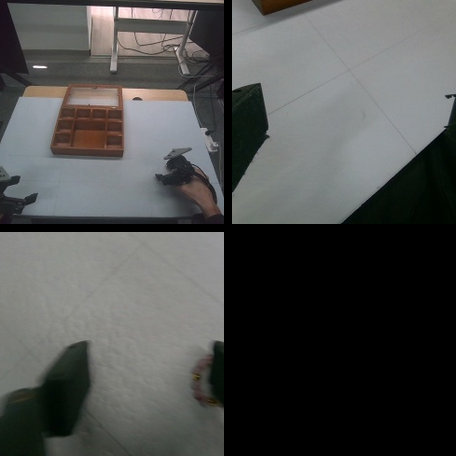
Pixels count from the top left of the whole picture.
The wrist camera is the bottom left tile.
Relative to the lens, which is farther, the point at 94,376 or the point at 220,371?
the point at 94,376

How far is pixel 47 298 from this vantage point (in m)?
0.12

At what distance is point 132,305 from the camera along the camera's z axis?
4.51 inches

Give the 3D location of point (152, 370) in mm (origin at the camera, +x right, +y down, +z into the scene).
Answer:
(21, 14, 105)

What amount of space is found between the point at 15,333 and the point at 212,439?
0.385 ft

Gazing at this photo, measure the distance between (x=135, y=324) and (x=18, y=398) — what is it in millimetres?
69

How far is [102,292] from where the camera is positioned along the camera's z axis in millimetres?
118

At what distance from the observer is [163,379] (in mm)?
103

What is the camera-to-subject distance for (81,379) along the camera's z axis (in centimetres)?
7.9

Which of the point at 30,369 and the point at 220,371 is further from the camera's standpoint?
the point at 30,369

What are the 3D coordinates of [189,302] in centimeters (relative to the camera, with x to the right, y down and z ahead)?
(4.4, -2.4, 11.2)

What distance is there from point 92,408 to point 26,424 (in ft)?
0.17

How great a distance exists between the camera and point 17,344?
11.6cm

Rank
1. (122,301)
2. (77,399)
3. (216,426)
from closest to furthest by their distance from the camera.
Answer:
(77,399) → (216,426) → (122,301)

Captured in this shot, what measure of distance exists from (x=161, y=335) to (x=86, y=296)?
0.05 m

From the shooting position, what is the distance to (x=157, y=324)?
0.11 meters

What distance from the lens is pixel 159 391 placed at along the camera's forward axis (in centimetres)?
10.2
